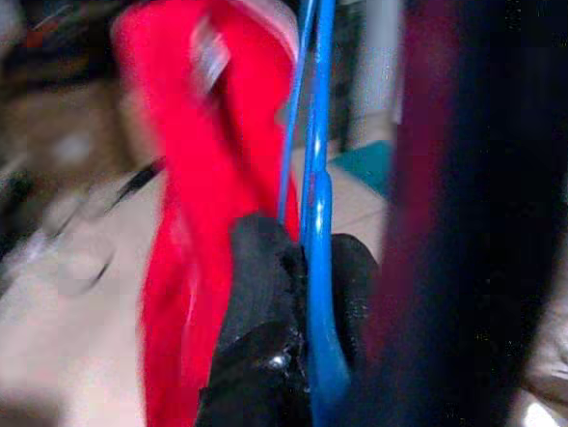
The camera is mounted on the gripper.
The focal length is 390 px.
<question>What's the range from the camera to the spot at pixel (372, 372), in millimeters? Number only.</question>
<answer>64</answer>
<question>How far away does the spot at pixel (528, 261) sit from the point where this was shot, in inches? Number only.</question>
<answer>2.3</answer>
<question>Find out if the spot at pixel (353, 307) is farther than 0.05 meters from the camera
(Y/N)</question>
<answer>Y.</answer>
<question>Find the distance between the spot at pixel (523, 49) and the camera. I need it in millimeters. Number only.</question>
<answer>61</answer>
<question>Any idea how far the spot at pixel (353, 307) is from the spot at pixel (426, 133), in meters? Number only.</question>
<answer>0.038</answer>
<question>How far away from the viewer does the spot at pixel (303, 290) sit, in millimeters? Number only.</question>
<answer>69</answer>
